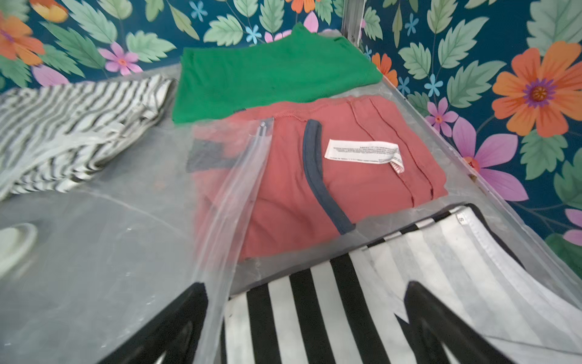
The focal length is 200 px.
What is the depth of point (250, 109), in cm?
29.4
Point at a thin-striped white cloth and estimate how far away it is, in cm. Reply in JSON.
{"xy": [67, 126], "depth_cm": 30.0}
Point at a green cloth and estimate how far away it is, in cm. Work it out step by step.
Position in the image: (306, 67)
Endpoints: (177, 90), (358, 51)
Size in pixels = sqrt((358 - 177)^2 + (90 - 51)^2) = 185 px
True size ≈ 29.9 cm
Distance from the camera = focal length * true size / size in pixels = 200 * 29.9 / 185 = 32.3 cm
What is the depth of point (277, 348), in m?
0.158
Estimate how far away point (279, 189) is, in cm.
21.1
